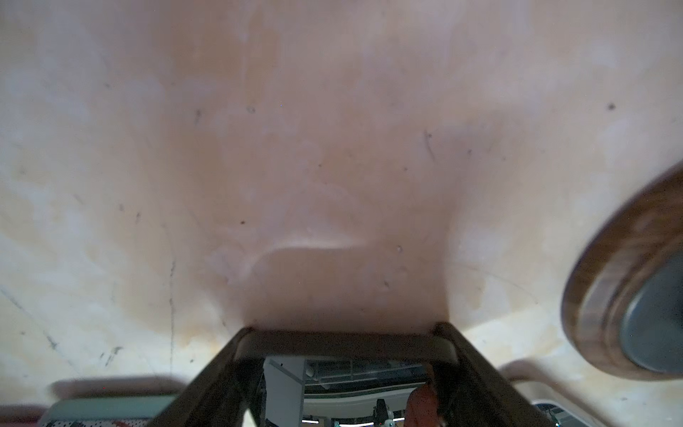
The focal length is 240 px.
### Could you estimate how far the spot at pixel (440, 141) is from the camera? Roughly is fine. Don't use digits.
Seven centimetres

### Range to the spot at pixel (533, 131)? Roughly is fine. Don't use digits.
Six centimetres

### Judging from the image, how far is the tabletop near (333, 148) from the spot at pixel (536, 271)? Roughly is fine. Don't use digits.
Eight centimetres

### the camera and the tabletop near (333, 148) less than 8.5 centimetres apart?
Yes

### Where along the depth axis is the spot at pixel (220, 285), counting from the camera? Roughly is fine. Don't use digits.
Nine centimetres

### Estimate depth: the spot at pixel (416, 400). Roughly is fine. Don't use digits.
Nine centimetres

